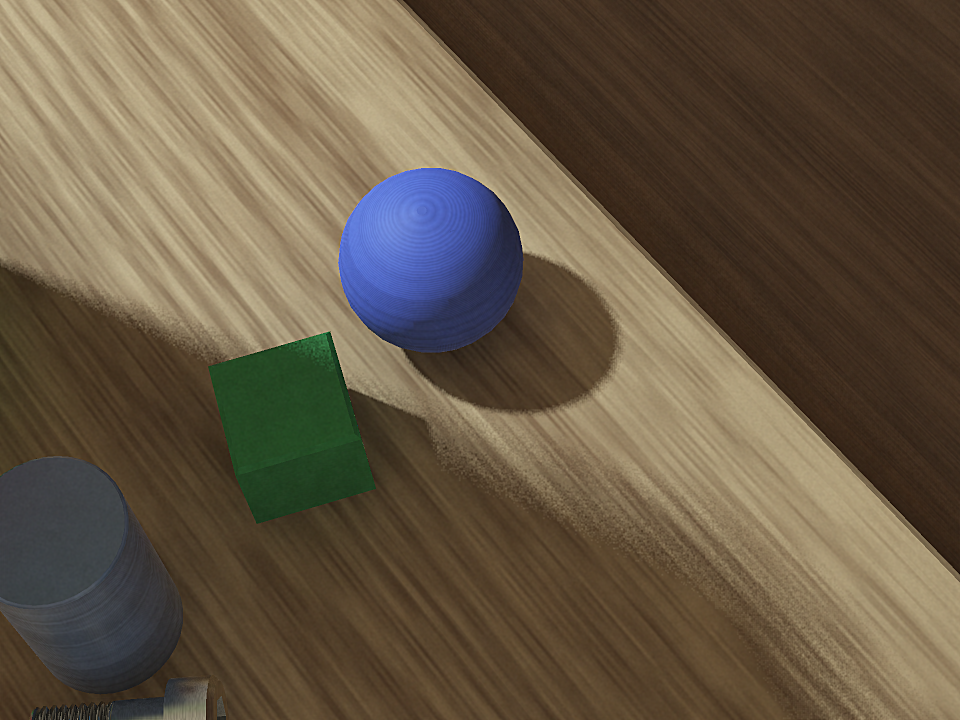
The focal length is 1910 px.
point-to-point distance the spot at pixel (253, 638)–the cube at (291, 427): 5 cm
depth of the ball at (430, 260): 39 cm
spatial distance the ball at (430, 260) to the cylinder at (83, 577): 10 cm
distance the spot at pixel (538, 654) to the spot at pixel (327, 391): 7 cm
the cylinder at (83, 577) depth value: 35 cm
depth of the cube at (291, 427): 39 cm
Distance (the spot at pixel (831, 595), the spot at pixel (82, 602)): 15 cm
